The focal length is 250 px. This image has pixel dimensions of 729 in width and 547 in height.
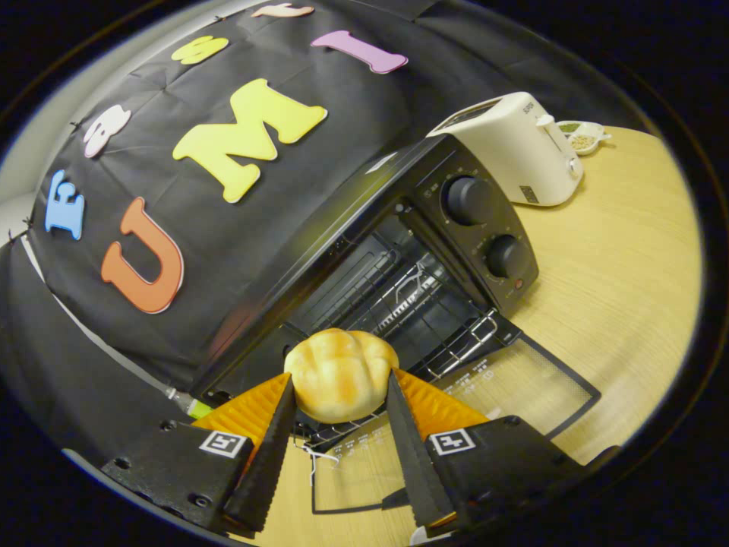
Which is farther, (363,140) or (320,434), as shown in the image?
(363,140)

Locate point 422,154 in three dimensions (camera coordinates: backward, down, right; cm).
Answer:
(-12.9, -8.0, 3.6)

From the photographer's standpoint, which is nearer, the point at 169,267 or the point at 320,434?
the point at 320,434

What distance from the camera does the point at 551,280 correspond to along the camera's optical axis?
21.5 cm

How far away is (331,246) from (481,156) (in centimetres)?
27.2

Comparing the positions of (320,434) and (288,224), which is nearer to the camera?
(320,434)

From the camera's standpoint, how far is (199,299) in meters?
0.518

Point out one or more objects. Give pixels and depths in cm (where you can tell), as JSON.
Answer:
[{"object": "black toaster oven", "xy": [373, 251], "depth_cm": 38.0}, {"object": "golden bread roll", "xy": [341, 374], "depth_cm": 12.2}, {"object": "white pop-up toaster", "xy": [521, 148], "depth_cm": 19.6}, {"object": "wooden table", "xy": [616, 273]}]

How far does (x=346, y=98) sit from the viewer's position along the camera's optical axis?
46.3 centimetres

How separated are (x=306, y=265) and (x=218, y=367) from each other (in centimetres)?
11.9

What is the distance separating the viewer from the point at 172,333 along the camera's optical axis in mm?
522

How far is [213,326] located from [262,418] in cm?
57.5

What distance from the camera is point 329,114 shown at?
0.471 m

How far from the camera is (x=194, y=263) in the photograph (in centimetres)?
50.2

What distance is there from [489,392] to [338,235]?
20.6cm

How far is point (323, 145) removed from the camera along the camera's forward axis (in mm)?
486

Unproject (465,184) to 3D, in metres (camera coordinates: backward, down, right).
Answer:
(-0.133, -0.061, 0.062)

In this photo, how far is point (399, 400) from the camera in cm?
10.0
